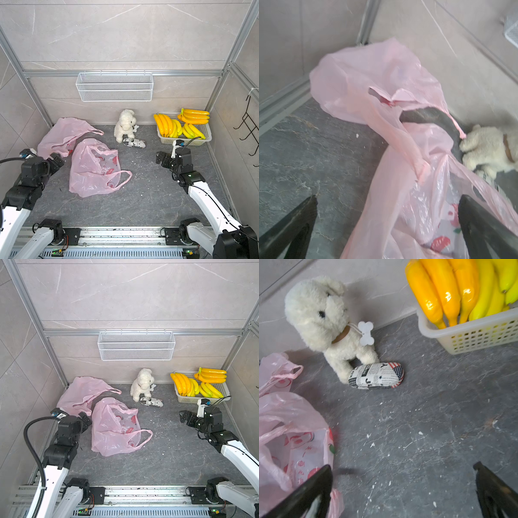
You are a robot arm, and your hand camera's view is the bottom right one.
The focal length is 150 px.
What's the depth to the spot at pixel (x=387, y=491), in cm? 26.4 centimetres
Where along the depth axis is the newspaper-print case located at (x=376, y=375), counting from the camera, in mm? 348 millimetres
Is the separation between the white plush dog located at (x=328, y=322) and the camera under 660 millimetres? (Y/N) Y
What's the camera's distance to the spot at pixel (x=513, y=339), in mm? 241 millimetres
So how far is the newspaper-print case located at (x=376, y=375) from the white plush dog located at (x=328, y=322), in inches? 5.4 inches
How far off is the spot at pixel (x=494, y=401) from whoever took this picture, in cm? 22.9 centimetres
